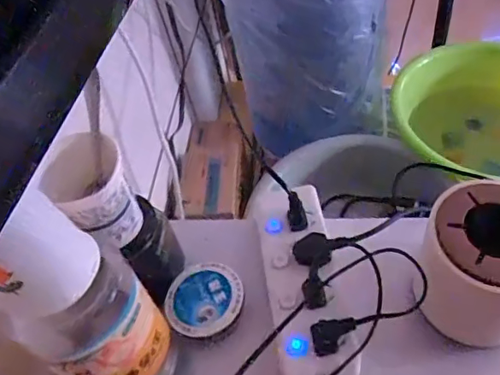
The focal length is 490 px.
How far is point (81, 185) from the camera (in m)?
0.37
